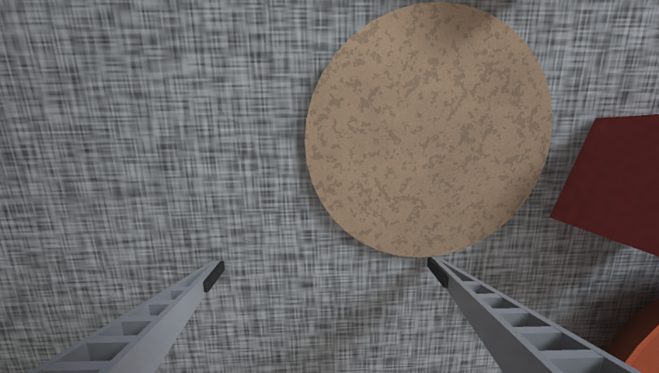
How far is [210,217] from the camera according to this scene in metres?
0.106

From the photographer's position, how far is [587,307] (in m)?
0.122

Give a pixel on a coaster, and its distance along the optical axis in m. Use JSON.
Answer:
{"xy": [428, 129], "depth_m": 0.098}

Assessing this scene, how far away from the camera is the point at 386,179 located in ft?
0.332

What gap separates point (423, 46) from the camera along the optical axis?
0.301ft

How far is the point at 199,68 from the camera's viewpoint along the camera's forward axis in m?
0.094

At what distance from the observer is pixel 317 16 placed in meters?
0.092

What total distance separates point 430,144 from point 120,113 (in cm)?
12.2

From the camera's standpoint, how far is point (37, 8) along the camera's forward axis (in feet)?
0.290

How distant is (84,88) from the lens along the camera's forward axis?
94mm

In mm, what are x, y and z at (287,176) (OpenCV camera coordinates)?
(-17, -4, 104)

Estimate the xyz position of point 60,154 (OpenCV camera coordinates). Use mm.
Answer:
(-107, -13, 99)
